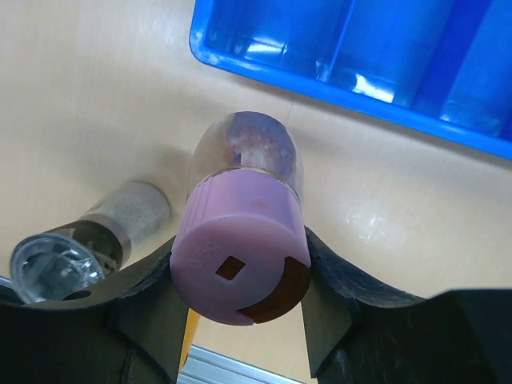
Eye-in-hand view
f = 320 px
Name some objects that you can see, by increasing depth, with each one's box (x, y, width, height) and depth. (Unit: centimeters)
glass pepper grinder: [10, 182, 160, 121]; 19.4 cm
blue plastic tray: [190, 0, 322, 159]; 23.6 cm

